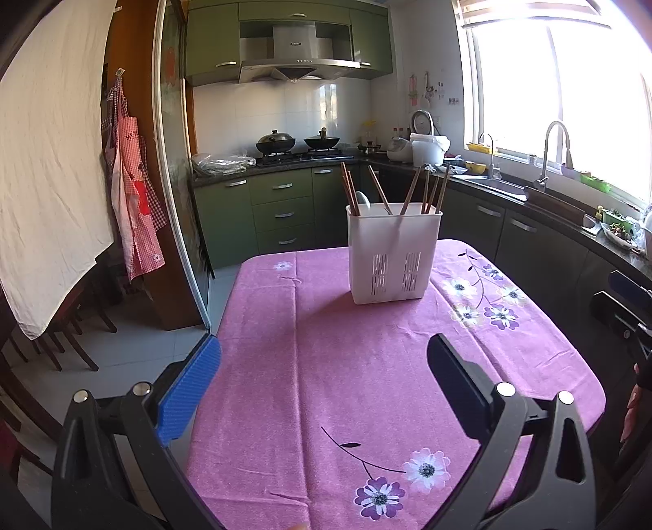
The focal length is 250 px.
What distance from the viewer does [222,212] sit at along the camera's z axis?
5.520 ft

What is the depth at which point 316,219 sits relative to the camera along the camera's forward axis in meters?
1.967

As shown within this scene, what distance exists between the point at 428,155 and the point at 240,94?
1648 mm

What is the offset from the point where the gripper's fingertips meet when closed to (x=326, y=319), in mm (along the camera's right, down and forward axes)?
(5, 49, 264)

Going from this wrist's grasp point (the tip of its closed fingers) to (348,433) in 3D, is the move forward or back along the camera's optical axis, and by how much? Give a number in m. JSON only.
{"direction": "forward", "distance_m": 0.096}

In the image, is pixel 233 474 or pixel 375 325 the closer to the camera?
pixel 233 474

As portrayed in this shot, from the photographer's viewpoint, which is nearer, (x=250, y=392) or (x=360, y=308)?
(x=250, y=392)

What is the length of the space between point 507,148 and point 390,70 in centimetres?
124.7

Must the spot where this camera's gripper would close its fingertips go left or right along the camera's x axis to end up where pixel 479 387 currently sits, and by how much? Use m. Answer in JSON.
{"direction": "right", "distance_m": 0.053}

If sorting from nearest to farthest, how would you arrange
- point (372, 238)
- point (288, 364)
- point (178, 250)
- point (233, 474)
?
point (233, 474)
point (288, 364)
point (372, 238)
point (178, 250)

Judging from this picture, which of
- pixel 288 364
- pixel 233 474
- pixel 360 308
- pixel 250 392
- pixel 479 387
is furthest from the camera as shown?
pixel 360 308

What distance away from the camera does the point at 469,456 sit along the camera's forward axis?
6.87 inches

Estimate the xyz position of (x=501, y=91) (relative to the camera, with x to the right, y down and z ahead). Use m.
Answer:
(1.217, -1.197, 1.057)

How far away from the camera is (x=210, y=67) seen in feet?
4.135

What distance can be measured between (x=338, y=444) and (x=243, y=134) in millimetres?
2272

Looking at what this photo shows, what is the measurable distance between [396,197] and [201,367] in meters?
1.613

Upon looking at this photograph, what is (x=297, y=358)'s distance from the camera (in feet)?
1.078

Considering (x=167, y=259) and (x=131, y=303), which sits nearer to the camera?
(x=167, y=259)

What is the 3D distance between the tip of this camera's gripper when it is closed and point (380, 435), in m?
0.182

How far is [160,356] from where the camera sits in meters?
1.174

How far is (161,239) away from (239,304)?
3.079 ft

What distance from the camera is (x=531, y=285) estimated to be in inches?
28.94

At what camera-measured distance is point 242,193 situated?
167.2cm

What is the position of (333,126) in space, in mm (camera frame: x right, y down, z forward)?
(100, -1356, 2159)

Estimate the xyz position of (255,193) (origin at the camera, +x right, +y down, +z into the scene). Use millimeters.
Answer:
(-486, -530, 1707)

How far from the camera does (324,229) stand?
2038 mm

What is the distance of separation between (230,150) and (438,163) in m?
1.672
